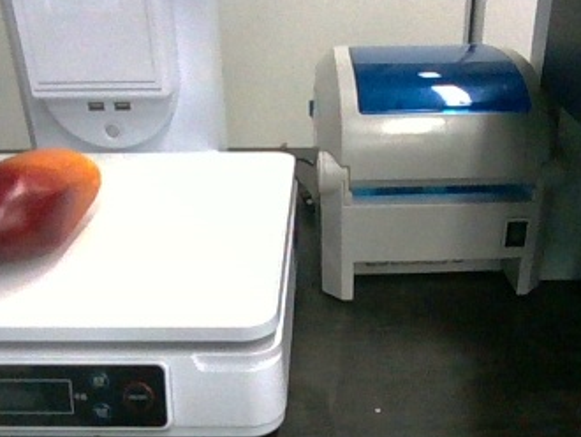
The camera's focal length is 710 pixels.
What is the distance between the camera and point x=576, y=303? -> 540 millimeters.
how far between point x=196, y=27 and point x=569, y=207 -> 360 millimeters.
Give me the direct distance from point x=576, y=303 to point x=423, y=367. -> 150 millimeters.
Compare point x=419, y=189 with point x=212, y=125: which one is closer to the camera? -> Point x=419, y=189.
